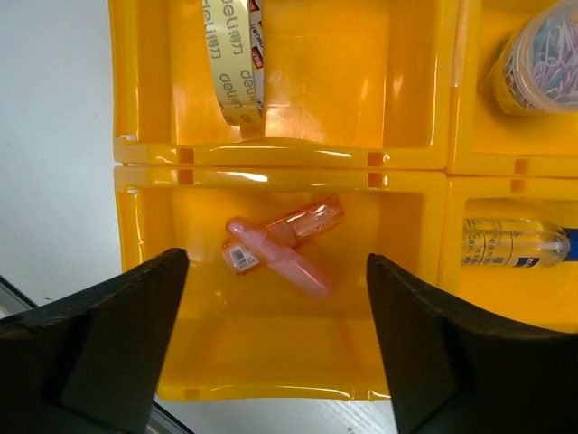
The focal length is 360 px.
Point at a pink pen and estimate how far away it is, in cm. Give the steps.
Pixel: (280, 257)
Endpoints: (230, 220), (329, 294)
Size in pixels = √((329 − 230)² + (294 − 220)²) = 124 px
Actual size ≈ 8.2 cm
Depth = focal length × actual size / size in pixels = 360 × 8.2 / 124 = 23.8 cm
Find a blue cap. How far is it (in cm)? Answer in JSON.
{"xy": [573, 232], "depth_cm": 22.9}
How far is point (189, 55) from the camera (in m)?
0.23
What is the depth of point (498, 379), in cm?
5.7
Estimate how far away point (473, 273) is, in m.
0.25
